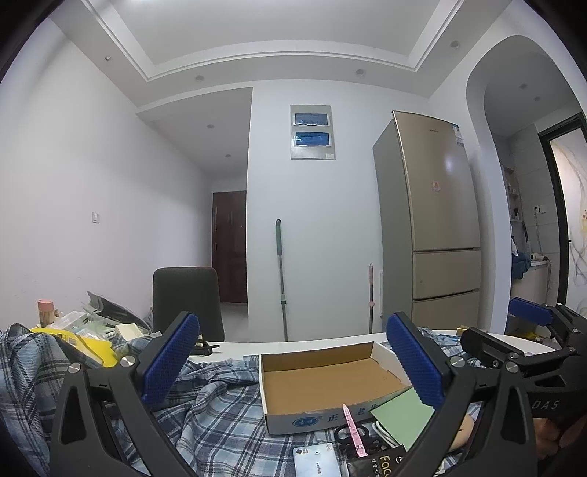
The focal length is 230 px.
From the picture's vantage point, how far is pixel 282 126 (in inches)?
61.92

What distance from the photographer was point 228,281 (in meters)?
4.111

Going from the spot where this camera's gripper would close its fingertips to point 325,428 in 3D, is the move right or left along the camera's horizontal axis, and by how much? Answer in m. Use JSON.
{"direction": "right", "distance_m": 0.041}

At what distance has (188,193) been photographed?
3.136 meters

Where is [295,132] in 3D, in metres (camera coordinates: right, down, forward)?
(0.018, -0.881, 1.567)

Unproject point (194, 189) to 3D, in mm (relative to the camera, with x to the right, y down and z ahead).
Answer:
(-1627, -958, 3391)

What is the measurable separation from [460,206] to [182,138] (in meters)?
3.015

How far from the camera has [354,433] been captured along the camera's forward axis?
17.6 cm

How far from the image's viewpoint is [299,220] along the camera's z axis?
1.547 meters

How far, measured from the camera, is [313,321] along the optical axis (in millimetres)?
1509

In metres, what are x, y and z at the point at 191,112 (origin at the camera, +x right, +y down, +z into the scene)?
(-1.075, -1.422, 1.895)

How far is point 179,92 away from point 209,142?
109.1 cm

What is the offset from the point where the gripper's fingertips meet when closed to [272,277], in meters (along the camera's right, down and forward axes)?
(-0.144, 0.173, 1.396)

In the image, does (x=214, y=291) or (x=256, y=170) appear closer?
(x=214, y=291)

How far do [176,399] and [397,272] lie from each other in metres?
1.302

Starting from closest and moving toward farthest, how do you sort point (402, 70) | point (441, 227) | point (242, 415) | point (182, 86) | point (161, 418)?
1. point (161, 418)
2. point (242, 415)
3. point (441, 227)
4. point (402, 70)
5. point (182, 86)

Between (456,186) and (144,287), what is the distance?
9.333 ft

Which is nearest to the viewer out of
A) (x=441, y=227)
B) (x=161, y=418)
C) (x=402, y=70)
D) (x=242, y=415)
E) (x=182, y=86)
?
(x=161, y=418)

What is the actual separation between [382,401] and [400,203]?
1.153m

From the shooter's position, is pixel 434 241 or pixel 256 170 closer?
pixel 434 241

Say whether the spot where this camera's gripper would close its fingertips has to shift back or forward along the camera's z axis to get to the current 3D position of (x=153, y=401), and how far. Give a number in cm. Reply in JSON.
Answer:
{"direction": "back", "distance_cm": 7.3}

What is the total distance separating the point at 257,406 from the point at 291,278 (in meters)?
1.250

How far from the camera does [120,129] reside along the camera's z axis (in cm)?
143.1

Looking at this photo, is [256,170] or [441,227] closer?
[441,227]

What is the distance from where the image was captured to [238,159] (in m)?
3.360

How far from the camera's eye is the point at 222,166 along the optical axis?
11.778ft

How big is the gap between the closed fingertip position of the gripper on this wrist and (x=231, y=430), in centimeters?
23.4
